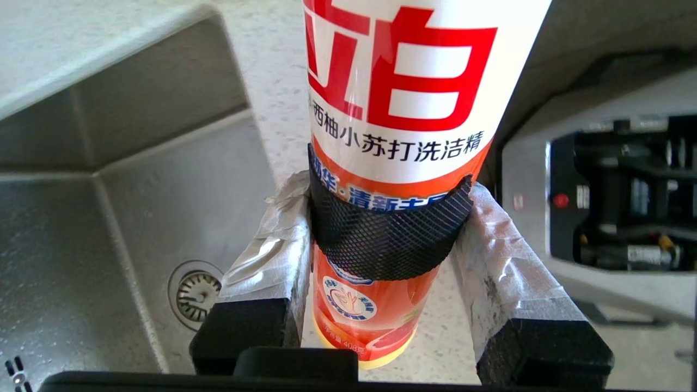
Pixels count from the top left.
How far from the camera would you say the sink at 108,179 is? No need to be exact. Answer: I'd say 541mm.
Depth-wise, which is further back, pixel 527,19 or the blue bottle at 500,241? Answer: I can't spot any blue bottle.
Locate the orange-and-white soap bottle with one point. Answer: 400,109
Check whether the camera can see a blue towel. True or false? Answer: false
